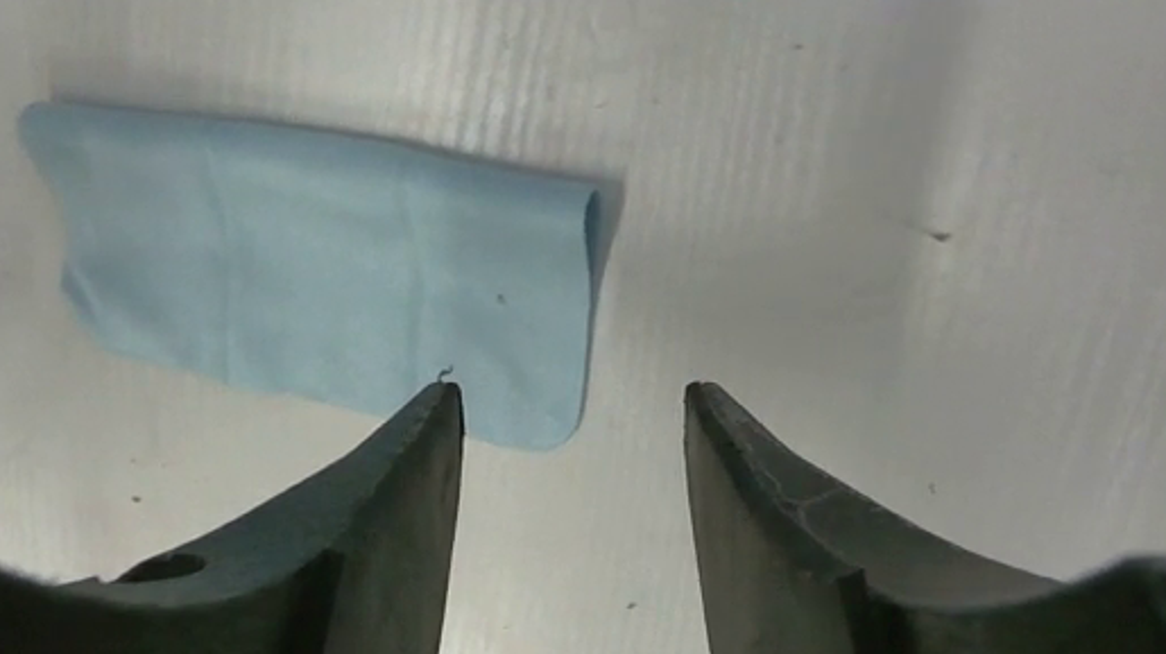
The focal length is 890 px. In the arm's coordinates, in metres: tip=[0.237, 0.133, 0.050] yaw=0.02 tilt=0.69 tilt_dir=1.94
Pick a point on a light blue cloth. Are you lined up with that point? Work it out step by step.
Light blue cloth: at (263, 256)
Where the gripper would land if lowered vertically: (628, 329)
Offset right in the image ≈ -0.088 m
Offset up in the image ≈ 0.011 m
Image right, in the arm's axes = (cos(yaw), sin(yaw)) = (cos(0.02), sin(0.02)) = (1.000, 0.020)
Image up, in the arm's axes = (-sin(yaw), cos(yaw)) = (-0.020, 1.000)
Move = offset right × image right + offset up × image up = -0.088 × (1.000, 0.020) + 0.011 × (-0.020, 1.000) = (-0.088, 0.009) m
Target = tip + move = (0.237, 0.133) + (-0.088, 0.009) = (0.149, 0.142) m
Length of the move = √((-0.088)² + 0.009²) = 0.088 m
Lined up (within 0.02 m)? 0.088 ≥ 0.02, so no
